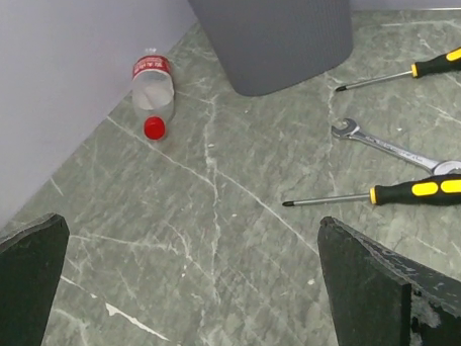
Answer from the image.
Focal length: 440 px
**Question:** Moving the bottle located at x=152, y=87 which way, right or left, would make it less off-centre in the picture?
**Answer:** Right.

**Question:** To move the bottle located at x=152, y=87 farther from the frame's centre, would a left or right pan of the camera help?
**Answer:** Right.

